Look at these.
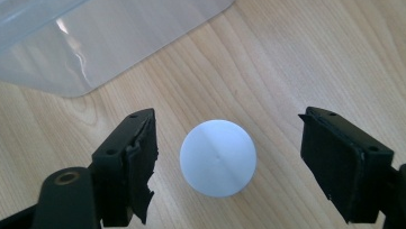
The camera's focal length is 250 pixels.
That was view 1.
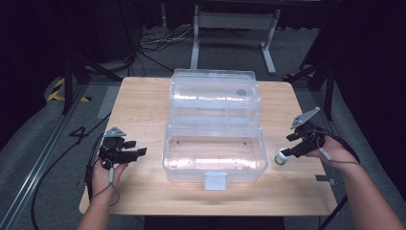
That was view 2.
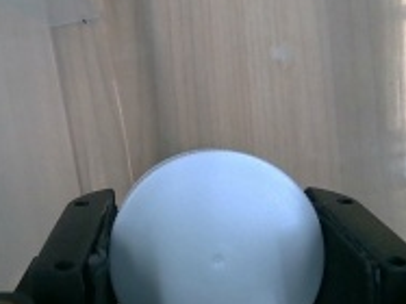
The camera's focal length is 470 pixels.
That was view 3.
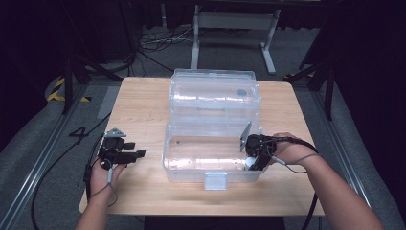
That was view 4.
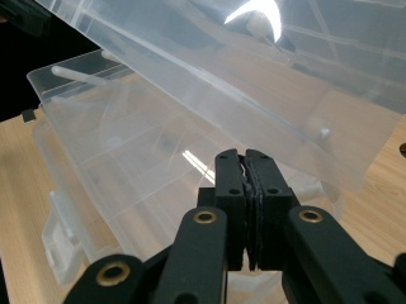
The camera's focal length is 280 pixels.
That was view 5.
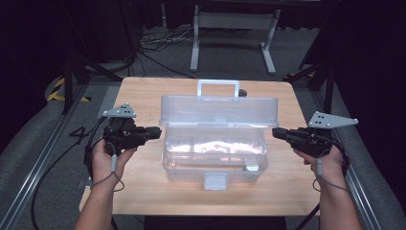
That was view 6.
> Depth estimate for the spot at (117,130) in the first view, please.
8.2 centimeters
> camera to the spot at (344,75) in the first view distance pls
18.4 centimeters
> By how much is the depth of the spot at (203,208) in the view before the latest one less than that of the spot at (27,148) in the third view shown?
7.7 centimeters
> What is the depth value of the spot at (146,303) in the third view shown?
8.4 centimeters
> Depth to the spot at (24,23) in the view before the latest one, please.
29.3 centimeters
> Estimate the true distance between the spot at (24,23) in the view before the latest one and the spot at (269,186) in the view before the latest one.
32.6 centimeters
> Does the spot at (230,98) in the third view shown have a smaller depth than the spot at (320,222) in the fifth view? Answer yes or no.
No
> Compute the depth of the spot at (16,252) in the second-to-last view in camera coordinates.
33.4 centimeters
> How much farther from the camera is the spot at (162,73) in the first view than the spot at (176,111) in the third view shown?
3.9 centimeters
